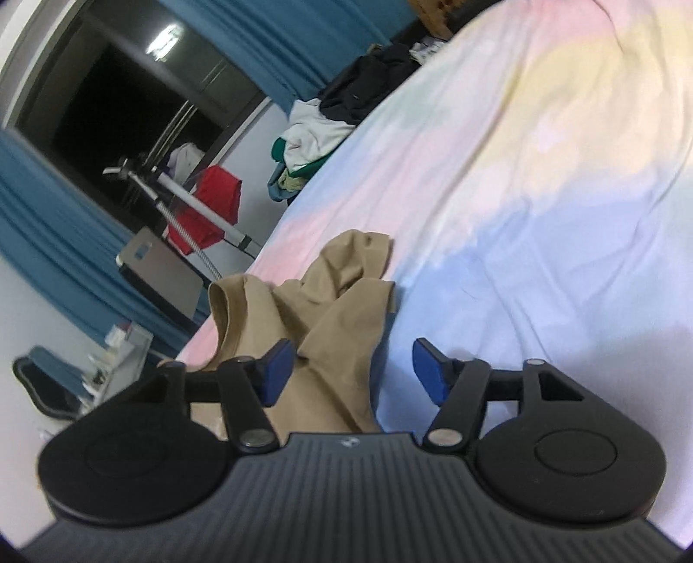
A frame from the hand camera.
Give the 3D distance separating the spot at [200, 76] and the spot at [296, 386].
Answer:
Estimated: 1818 millimetres.
Could you check which is nearer to the camera, the spot at [296, 386] or the spot at [200, 76]?
Answer:
It looks like the spot at [296, 386] is nearer.
is the spot at [231, 188] closer than 2000 millimetres to the camera
Answer:
Yes.
